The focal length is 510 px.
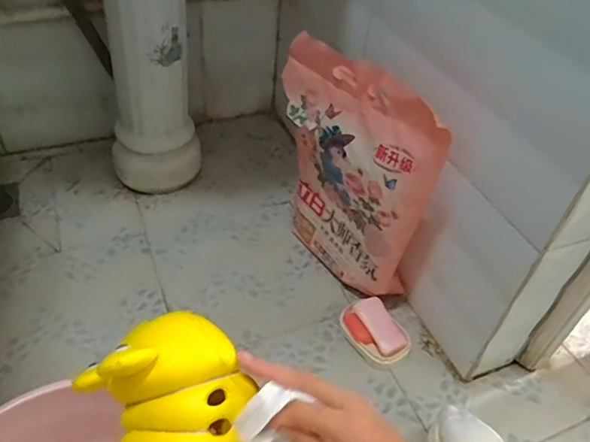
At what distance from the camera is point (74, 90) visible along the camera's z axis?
43.43 inches

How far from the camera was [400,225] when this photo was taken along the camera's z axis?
0.73 m

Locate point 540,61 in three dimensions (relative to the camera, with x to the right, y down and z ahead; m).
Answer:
(0.263, -0.171, 0.542)

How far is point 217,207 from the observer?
1067 millimetres

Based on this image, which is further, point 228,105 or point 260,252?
point 228,105

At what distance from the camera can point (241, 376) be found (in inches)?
15.18

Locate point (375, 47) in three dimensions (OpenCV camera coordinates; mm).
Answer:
(137, -293, 855)

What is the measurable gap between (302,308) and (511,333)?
1.123ft

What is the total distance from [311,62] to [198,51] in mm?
539

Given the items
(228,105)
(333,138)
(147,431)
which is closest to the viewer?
(147,431)

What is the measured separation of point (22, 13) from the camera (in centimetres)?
95.0

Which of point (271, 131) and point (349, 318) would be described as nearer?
point (349, 318)

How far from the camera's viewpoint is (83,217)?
1025mm

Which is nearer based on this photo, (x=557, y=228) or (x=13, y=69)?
(x=557, y=228)

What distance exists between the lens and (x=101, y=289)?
2.916 ft

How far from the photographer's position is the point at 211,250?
3.203ft

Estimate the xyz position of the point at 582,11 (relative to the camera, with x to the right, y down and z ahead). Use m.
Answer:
(0.263, -0.192, 0.464)

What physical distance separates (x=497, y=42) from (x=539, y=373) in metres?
0.53

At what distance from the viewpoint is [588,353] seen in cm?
87.3

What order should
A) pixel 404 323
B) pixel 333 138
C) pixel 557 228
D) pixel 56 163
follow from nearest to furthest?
pixel 557 228 < pixel 333 138 < pixel 404 323 < pixel 56 163

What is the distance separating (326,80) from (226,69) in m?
0.57

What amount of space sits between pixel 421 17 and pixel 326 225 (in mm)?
381

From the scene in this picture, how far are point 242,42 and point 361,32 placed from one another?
417 millimetres
